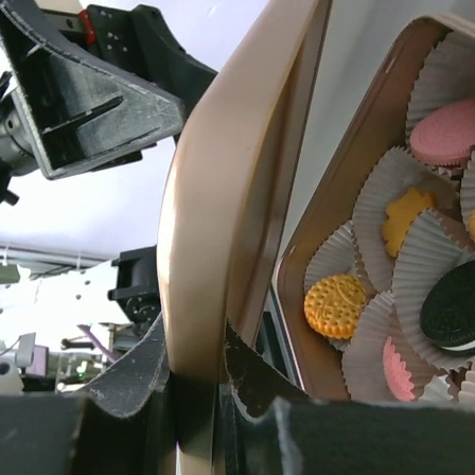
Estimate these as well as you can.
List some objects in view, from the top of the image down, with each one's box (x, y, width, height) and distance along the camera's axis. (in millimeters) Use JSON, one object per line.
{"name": "white paper baking cup", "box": [352, 147, 104, 145], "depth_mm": 236}
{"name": "round golden cracker", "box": [382, 187, 54, 71], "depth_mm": 236}
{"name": "white paper baking cup", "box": [303, 221, 70, 130], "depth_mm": 282}
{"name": "round golden cracker", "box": [304, 275, 63, 65], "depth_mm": 268}
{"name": "white paper baking cup", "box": [341, 292, 56, 110], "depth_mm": 243}
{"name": "pink wafer cookie", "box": [383, 337, 33, 65], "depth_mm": 211}

